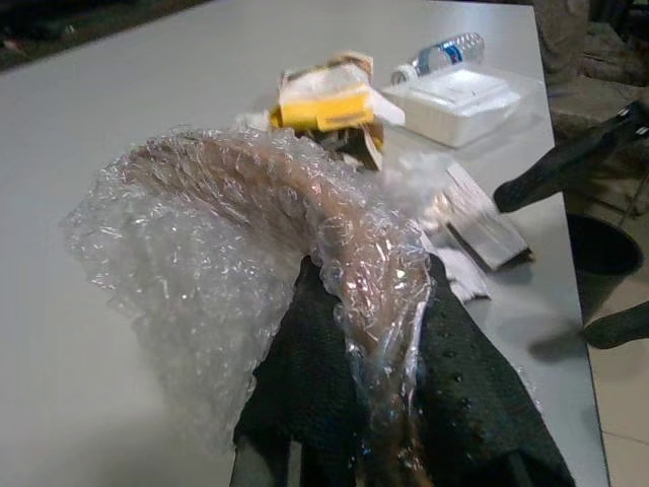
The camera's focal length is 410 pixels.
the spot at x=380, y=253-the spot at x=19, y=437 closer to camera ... the spot at x=380, y=253
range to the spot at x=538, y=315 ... 24 centimetres
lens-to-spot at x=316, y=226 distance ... 8 centimetres
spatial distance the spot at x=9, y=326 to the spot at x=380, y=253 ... 26 centimetres
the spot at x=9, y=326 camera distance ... 24 centimetres
